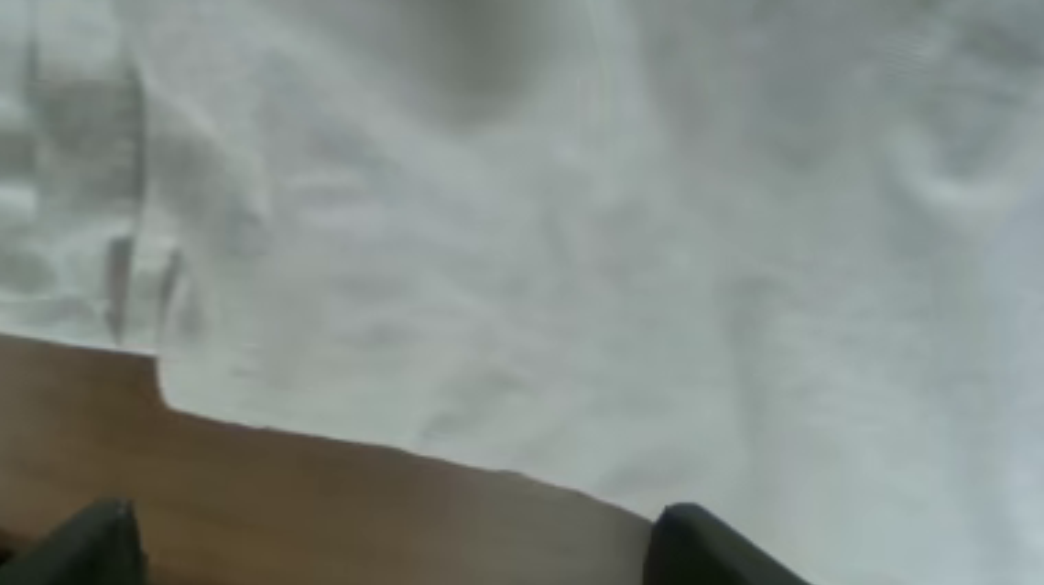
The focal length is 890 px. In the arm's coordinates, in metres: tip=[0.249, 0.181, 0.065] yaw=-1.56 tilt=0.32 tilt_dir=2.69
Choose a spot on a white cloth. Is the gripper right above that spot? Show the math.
White cloth: pixel (625, 100)
Where the gripper would land: (460, 138)
Offset right in the image ~ 0.026 m
Offset up in the image ~ 0.011 m
Image right, in the arm's axes = (cos(yaw), sin(yaw)) = (cos(-1.56), sin(-1.56)) = (0.011, -1.000)
Image up, in the arm's axes = (-sin(yaw), cos(yaw)) = (1.000, 0.011)
Move = offset right * image right + offset up * image up = 0.026 * (0.011, -1.000) + 0.011 * (1.000, 0.011) = (0.011, -0.026) m
Target = tip + move = (0.249, 0.181) + (0.011, -0.026) = (0.260, 0.155) m
Distance to move = sqrt(0.011**2 + (-0.026)**2) = 0.028 m
Lined up (within 0.02 m)? 0.028 >= 0.02, so no
